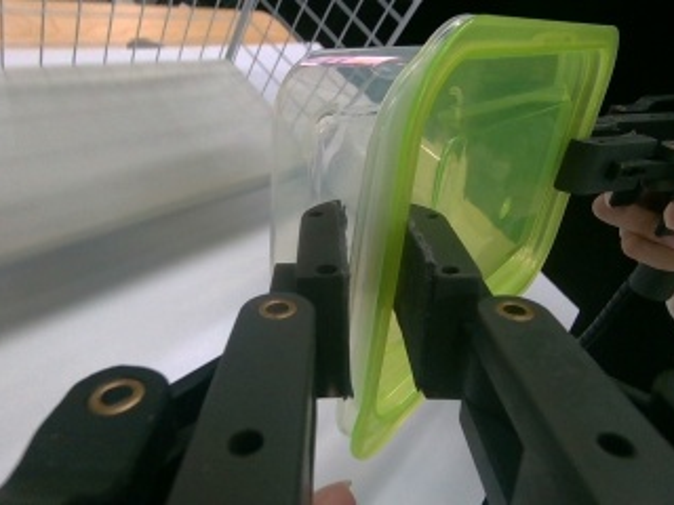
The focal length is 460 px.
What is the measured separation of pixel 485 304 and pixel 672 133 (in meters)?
0.215

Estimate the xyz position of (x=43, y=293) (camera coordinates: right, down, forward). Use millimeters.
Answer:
(-171, 24, 264)

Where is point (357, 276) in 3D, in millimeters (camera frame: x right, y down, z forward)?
(5, 5, 104)

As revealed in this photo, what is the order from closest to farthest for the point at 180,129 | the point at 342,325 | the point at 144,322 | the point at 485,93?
the point at 342,325
the point at 485,93
the point at 144,322
the point at 180,129

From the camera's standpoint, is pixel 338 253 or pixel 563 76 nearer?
pixel 338 253

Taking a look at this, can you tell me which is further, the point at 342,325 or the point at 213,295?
the point at 213,295

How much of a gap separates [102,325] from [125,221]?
0.246 feet

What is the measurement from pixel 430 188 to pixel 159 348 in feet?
0.649

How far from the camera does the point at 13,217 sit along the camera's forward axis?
268mm

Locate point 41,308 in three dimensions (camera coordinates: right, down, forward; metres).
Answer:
(-0.169, 0.032, 0.259)

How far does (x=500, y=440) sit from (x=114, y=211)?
29.8cm

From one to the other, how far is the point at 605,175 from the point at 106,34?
436mm

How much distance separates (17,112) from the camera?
0.312 meters

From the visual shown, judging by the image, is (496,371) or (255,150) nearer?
(496,371)

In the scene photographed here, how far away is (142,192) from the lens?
1.064 feet

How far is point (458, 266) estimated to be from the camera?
0.272ft

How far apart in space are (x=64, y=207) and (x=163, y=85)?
17.0 cm

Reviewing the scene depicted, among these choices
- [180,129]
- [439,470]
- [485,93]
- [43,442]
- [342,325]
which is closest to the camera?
[43,442]

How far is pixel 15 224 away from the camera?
0.873 ft

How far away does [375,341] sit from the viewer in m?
0.108

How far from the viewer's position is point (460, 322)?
0.269 feet

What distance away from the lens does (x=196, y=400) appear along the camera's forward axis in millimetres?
69

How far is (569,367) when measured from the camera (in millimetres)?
62
